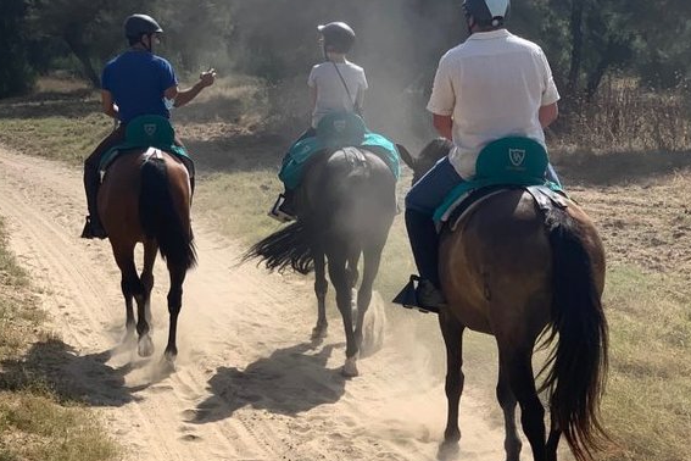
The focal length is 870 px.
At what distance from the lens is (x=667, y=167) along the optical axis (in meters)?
17.9

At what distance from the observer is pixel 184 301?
9537 millimetres

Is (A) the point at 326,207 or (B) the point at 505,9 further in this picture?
(A) the point at 326,207

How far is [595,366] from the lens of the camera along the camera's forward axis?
4.31m

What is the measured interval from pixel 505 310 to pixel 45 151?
2043 centimetres

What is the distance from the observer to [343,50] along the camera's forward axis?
800 cm

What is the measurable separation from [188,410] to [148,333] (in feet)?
4.58

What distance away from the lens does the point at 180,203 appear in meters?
7.41

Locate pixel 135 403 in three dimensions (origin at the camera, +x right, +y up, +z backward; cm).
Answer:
(-159, -130, -656)

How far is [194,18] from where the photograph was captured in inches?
1460

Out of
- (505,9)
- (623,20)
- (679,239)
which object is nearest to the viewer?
(505,9)

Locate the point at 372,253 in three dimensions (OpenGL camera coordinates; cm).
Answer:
(24, -20, -771)

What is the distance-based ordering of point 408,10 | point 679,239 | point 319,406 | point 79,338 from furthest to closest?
point 408,10 > point 679,239 > point 79,338 > point 319,406

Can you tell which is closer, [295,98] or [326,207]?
[326,207]

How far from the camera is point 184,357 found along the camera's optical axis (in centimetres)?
768

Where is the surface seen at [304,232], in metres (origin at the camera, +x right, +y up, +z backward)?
(-0.38, -0.02, -8.00)

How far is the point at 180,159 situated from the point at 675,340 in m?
4.53

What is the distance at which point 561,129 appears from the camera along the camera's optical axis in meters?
21.1

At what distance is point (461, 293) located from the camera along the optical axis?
495cm

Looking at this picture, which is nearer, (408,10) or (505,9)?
(505,9)

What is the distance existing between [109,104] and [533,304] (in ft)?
16.6

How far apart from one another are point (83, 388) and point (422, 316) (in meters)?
3.40

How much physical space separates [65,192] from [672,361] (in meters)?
12.9
